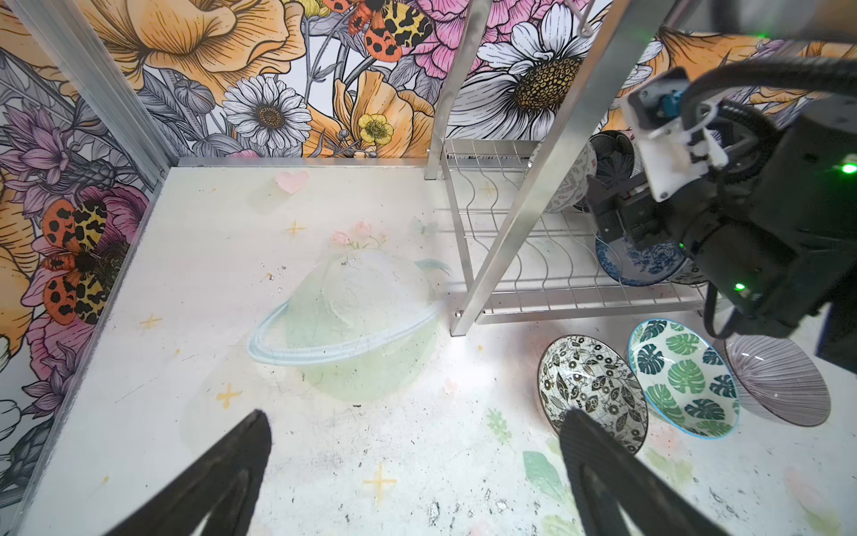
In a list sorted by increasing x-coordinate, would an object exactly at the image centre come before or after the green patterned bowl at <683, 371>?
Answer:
before
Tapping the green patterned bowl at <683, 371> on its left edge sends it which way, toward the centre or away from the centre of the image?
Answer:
away from the centre
